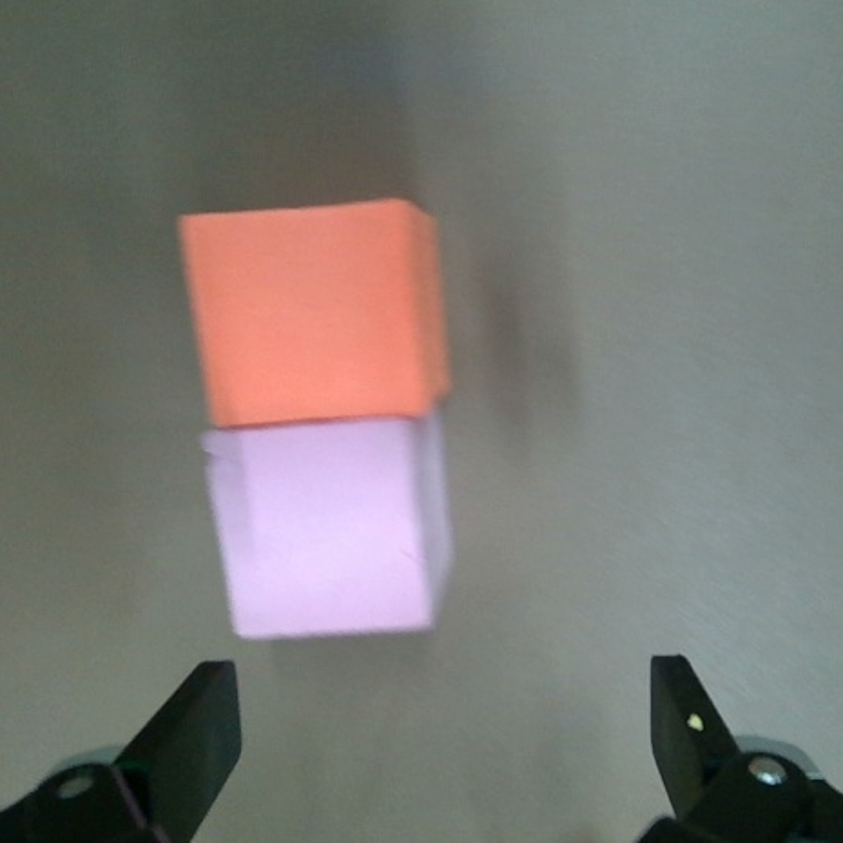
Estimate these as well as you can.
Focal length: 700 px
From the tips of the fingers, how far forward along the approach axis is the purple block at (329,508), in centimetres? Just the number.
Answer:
3.8
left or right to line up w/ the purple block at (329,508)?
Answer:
left
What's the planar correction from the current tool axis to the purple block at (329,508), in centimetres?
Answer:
left: 3.5, up: 2.8
